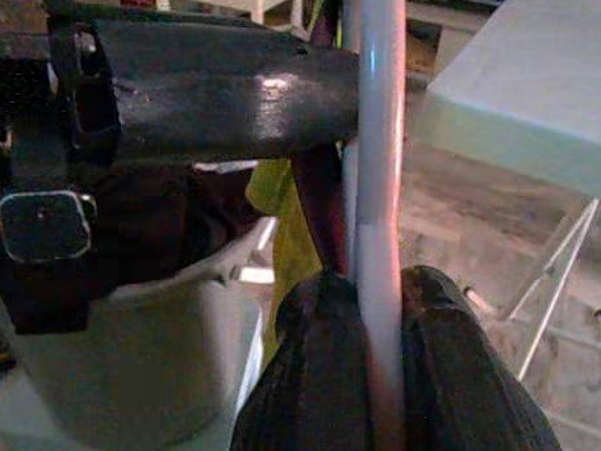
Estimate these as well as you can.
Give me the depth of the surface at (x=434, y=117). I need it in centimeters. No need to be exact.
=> about 42 centimeters
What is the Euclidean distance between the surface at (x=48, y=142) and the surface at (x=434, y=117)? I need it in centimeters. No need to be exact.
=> about 37 centimeters
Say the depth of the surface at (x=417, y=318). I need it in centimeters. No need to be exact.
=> about 7 centimeters
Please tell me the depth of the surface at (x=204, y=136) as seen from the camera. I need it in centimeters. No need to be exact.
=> about 9 centimeters
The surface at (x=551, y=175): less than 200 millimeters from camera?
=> no
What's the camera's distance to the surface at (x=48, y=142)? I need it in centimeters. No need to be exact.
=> about 9 centimeters
